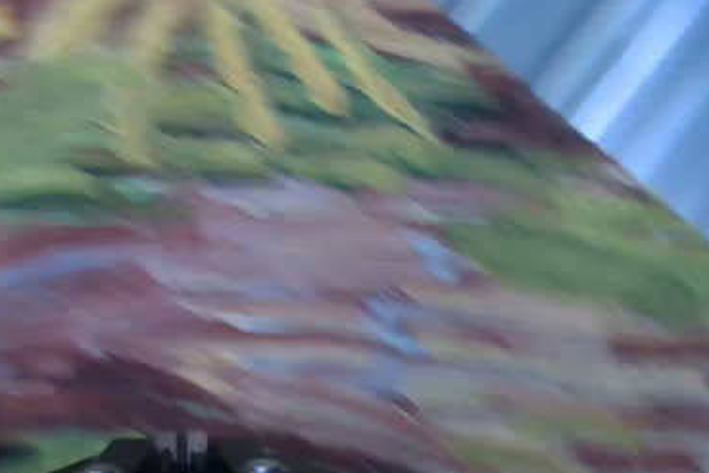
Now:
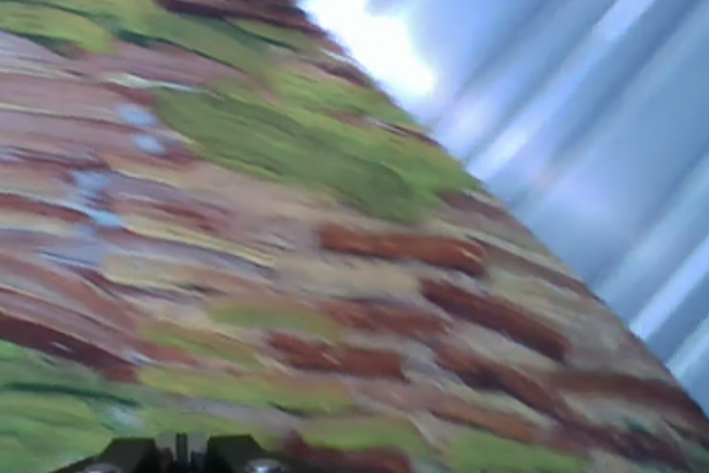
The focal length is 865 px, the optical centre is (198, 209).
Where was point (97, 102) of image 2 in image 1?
[392, 239]
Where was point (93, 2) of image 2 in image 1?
[383, 147]
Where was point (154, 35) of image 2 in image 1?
[443, 173]
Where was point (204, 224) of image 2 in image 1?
[502, 345]
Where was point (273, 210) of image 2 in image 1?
[567, 327]
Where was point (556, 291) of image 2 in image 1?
out of view
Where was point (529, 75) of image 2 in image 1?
out of view
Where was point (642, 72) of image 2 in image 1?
out of view
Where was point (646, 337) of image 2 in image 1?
out of view
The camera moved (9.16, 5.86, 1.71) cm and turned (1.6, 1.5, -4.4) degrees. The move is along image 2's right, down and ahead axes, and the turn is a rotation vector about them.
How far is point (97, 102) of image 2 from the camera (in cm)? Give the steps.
In image 1: (392, 239)
Lens distortion: small
Corrected for the turn = (392, 239) rotated by (-1.6, -1.5, 4.4) degrees = (365, 277)
Parallax in x = 365 − 97 = 268 px
Pixels from centre = 365 − 198 = 167 px
Depth = (focal length × move right − pixels from centre × move ahead) ÷ parallax = (865 × 9.16 − 167 × 1.71) ÷ 268 = (7923.4 − 285.57) ÷ 268 = 7637.83 ÷ 268 = 28.5 cm
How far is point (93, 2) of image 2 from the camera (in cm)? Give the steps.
In image 1: (383, 147)
Lens distortion: small
Corrected for the turn = (383, 147) rotated by (-1.6, -1.5, 4.4) degrees = (362, 185)
Parallax in x = 362 − 93 = 269 px
Pixels from centre = 362 − 198 = 164 px
Depth = (focal length × move right − pixels from centre × move ahead) ÷ parallax = (865 × 9.16 − 164 × 1.71) ÷ 269 = (7923.4 − 280.44) ÷ 269 = 7642.96 ÷ 269 = 28.4 cm
